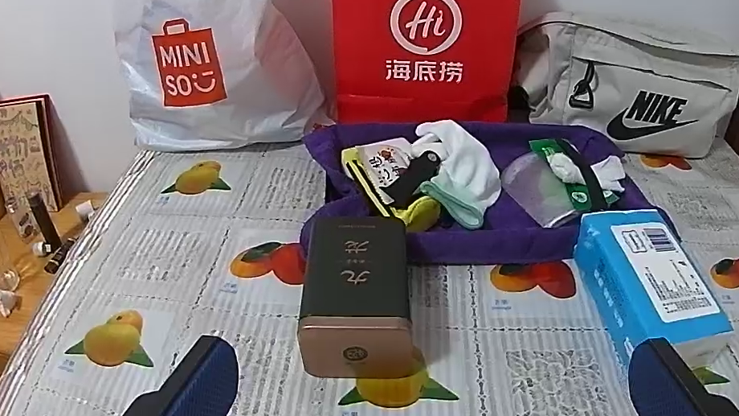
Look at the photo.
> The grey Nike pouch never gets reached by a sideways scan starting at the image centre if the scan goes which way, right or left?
left
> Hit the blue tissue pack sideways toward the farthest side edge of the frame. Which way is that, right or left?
left
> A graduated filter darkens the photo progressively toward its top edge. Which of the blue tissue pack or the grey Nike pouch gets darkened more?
the grey Nike pouch
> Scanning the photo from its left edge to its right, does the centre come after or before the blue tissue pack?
before
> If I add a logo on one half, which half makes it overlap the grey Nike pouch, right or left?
right
